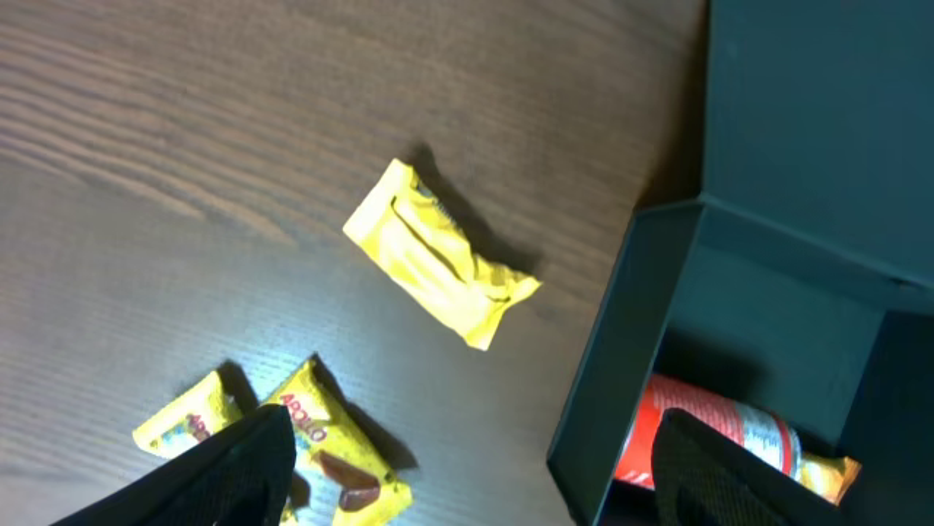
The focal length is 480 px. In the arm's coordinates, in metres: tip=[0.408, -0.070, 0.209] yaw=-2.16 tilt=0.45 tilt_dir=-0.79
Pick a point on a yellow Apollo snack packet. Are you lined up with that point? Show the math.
Yellow Apollo snack packet: at (464, 287)
Spot straight below the gripper: (437, 315)
Offset right in the picture ≈ 0.015 m
Offset up in the picture ≈ 0.017 m
Picture right, in the arm's axes = (cos(yaw), sin(yaw)) = (cos(-2.16), sin(-2.16)) = (-0.556, -0.831)
Picture up, in the arm's axes = (-sin(yaw), cos(yaw)) = (0.831, -0.556)
Move = offset right × picture right + offset up × picture up = 0.015 × (-0.556, -0.831) + 0.017 × (0.831, -0.556) = (0.006, -0.022) m
New position = tip + move = (0.408, -0.070) + (0.006, -0.022) = (0.414, -0.092) m
Distance to move = √(0.006² + (-0.022)²) = 0.023 m
Lined up (within 0.02 m)? 0.023 ≥ 0.02, so no
